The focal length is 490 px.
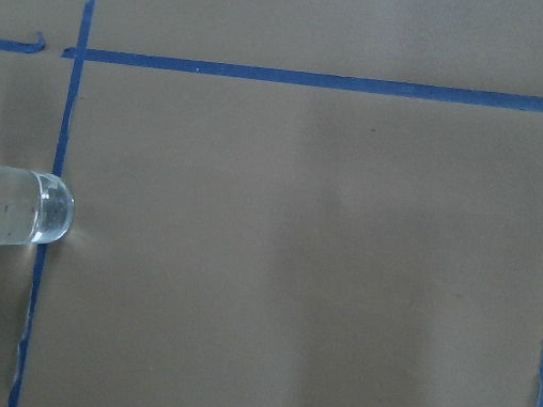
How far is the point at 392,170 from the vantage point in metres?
0.352

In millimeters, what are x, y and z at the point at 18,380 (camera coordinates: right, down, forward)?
(-215, 151, 440)

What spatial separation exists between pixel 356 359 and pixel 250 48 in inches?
9.79

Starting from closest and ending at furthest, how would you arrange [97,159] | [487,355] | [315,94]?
[487,355]
[315,94]
[97,159]

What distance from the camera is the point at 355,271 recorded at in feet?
1.176

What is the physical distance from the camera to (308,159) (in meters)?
0.371

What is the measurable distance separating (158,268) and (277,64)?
187 millimetres

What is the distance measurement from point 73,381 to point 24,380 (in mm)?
49

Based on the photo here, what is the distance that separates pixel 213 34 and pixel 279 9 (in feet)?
0.189

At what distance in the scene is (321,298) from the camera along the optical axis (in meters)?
0.365

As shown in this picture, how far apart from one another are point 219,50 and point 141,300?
0.691 ft

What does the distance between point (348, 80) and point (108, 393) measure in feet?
1.030

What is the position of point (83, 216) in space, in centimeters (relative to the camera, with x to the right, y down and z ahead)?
(-15.7, 1.1, 42.6)

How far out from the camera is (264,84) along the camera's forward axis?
383 mm

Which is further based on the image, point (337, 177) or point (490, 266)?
point (337, 177)

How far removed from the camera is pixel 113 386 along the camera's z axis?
413mm

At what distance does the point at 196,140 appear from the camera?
1.307 feet

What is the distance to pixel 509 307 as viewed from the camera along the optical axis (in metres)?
0.327

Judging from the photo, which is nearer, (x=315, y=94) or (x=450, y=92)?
(x=450, y=92)

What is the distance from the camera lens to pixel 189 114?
1.315 feet

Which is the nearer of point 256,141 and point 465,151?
point 465,151

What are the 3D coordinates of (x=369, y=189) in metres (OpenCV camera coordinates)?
(0.071, -0.010, 0.357)

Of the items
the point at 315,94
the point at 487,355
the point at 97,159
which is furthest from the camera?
the point at 97,159
